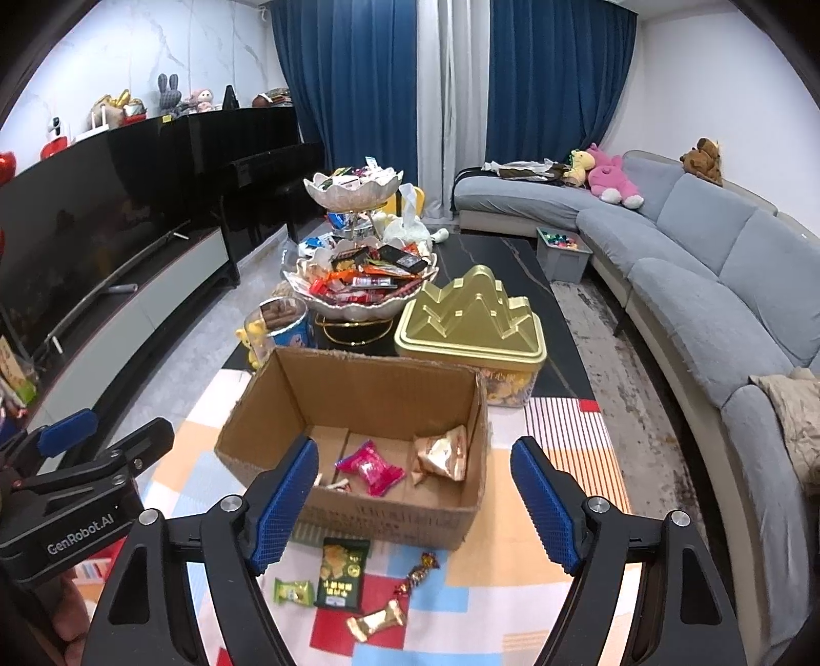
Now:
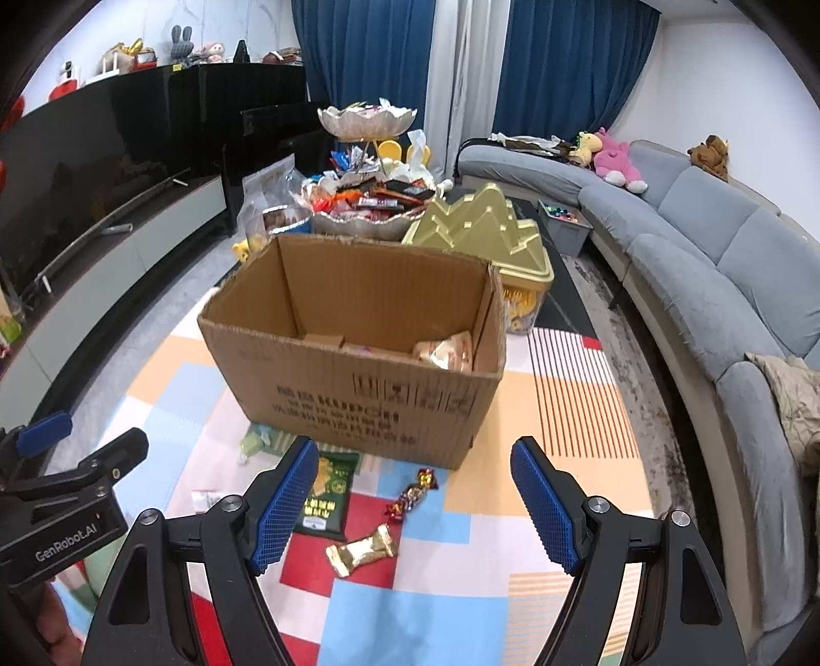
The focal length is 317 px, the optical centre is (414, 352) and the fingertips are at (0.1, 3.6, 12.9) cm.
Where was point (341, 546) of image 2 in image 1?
[359, 618]
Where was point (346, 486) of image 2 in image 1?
[360, 570]
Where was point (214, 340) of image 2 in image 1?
[233, 467]
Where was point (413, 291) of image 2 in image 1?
[408, 396]
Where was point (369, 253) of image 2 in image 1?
[363, 365]
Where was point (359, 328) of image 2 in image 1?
[362, 422]
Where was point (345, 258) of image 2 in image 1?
[341, 368]
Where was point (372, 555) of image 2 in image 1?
[385, 625]
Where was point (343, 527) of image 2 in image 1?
[359, 604]
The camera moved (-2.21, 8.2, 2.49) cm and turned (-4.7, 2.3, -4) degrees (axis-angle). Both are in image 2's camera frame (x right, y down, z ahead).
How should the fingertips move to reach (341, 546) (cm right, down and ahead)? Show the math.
In image 1: (359, 618)
Lens distortion: too large to triangulate
Depth by eye: about 22.9 cm
Right of the camera: about -6.2 cm
Down from the camera: about 16.7 cm
From the fingertips = (right, down, depth) - fingertips = (-6.2, 16.7, 22.9) - (0.1, 3.6, 12.9) = (-6.3, 13.1, 10.0) cm
Is that point where the fingertips would close? no
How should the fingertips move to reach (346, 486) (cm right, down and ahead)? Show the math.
In image 1: (360, 570)
Lens distortion: too large to triangulate
Depth by eye: about 26.7 cm
Right of the camera: about -6.3 cm
Down from the camera: about 12.3 cm
From the fingertips = (right, down, depth) - fingertips = (-6.3, 12.3, 26.7) - (0.1, 3.6, 12.9) = (-6.4, 8.7, 13.8) cm
Is that point where the fingertips would close? no
